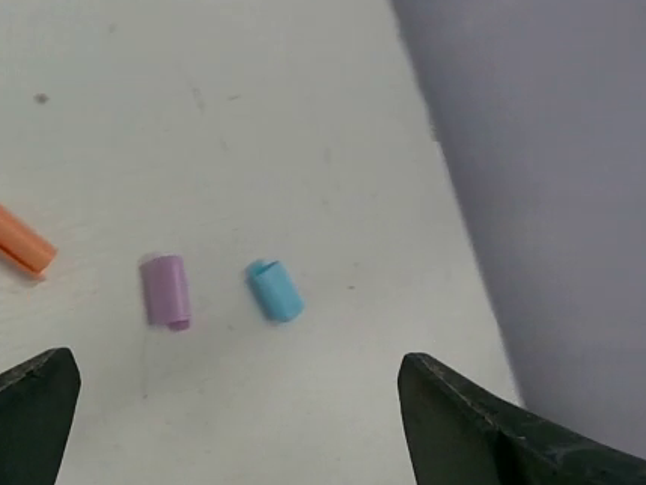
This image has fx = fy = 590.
Robot self-check: advance 0.1 metres in gripper direction; still short of the blue cap at (273, 288)?
A: Yes
B: No
Answer: A: Yes
How far do the fingertips need to slide left or right to match up with the blue cap at (273, 288)?
Answer: right: 0.015 metres
